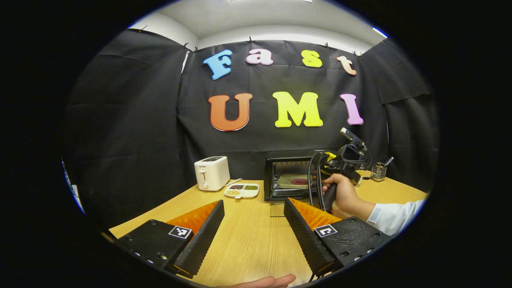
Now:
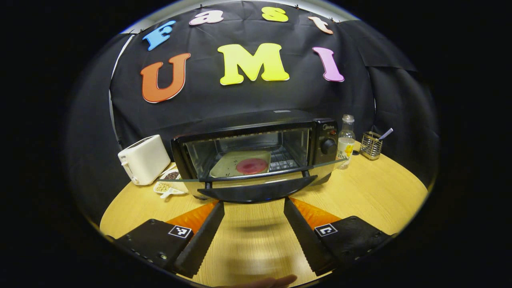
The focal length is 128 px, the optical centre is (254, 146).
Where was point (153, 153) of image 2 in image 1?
[224, 169]
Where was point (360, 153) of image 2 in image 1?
[370, 178]
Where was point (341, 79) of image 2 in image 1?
[361, 122]
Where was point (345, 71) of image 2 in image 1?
[364, 112]
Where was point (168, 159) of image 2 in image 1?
[229, 176]
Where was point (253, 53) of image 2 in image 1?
[298, 102]
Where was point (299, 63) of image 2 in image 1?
[330, 110]
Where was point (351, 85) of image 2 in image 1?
[369, 125]
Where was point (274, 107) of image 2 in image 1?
[312, 146]
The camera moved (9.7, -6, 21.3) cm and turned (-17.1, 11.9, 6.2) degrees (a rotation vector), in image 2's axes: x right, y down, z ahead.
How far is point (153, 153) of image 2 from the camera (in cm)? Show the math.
In image 1: (224, 169)
Lens distortion: too large to triangulate
Depth ≈ 36.8 cm
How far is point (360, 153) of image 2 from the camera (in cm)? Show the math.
In image 1: (370, 178)
Lens distortion: too large to triangulate
Depth ≈ 37.5 cm
